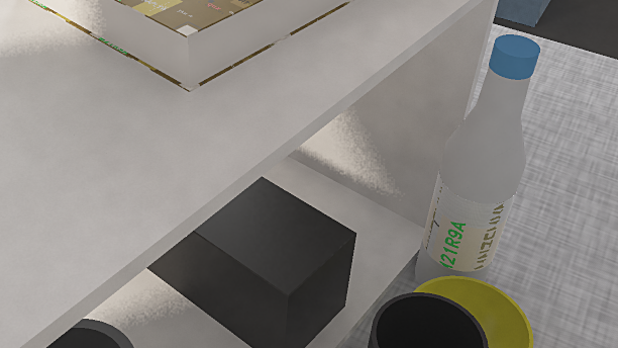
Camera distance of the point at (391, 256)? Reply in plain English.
610 millimetres from the camera.
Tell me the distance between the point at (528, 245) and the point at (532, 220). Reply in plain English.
I get 36 millimetres.
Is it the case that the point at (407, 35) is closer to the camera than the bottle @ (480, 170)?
Yes
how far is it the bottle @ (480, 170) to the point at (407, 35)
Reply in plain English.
About 139 millimetres apart.
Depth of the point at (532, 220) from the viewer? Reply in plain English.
Maybe 672 millimetres.
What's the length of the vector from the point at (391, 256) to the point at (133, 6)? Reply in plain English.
It's about 350 millimetres.
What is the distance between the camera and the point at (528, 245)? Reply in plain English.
The depth is 646 millimetres.
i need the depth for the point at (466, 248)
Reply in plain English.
Depth: 545 millimetres.
